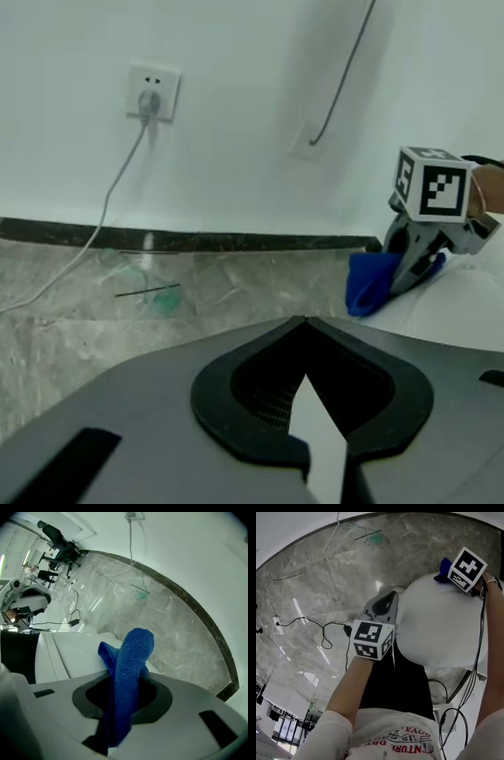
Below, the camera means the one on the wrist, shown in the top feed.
<question>Check whether pixel (295, 39) lies at a greater depth than pixel (138, 343).</question>
<answer>no</answer>
<question>Could you estimate how far pixel (289, 99) is from the camera? A rough figure will do.</question>
<answer>0.31 m</answer>
<question>Give the depth of the wall socket at (152, 92) relative to the camera. A rough figure will do.</question>
<answer>0.27 m</answer>
<question>what is distance of pixel (161, 219) to the camera
A rough figure will do.</question>
<answer>0.50 m</answer>
<question>Camera distance of pixel (344, 206)? A rough figure will do.</question>
<answer>0.62 m</answer>
